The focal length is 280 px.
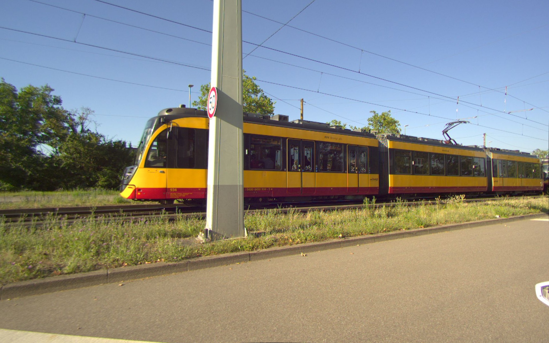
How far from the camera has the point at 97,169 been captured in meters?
30.5

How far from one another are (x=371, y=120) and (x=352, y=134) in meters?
32.0

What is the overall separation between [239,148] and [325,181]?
8.22m

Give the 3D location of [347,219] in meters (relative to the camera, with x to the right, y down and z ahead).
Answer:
(1.66, 1.05, 6.62)

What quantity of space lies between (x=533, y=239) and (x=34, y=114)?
135ft

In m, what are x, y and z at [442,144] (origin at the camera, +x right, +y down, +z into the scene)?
(10.95, -1.87, 18.58)

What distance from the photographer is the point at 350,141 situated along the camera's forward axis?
551 inches

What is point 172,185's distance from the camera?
9844mm

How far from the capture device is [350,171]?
14.0 m

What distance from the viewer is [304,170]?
12554 mm

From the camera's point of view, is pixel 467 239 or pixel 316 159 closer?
pixel 467 239

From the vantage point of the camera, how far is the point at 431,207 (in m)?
9.73

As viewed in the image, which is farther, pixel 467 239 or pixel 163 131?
pixel 163 131

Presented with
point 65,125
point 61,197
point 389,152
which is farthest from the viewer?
point 65,125

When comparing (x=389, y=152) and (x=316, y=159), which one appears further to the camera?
(x=389, y=152)

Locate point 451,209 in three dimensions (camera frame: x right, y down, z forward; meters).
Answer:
(5.83, 1.15, 9.42)

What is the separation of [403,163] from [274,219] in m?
11.9

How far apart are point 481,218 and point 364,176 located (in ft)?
20.2

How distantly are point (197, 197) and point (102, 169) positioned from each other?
80.4 feet

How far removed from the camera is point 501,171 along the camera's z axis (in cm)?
2274

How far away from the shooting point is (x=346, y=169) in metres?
13.8

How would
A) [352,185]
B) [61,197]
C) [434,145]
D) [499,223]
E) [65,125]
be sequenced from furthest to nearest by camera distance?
[65,125], [434,145], [352,185], [61,197], [499,223]

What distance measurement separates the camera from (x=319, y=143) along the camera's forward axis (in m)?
13.1
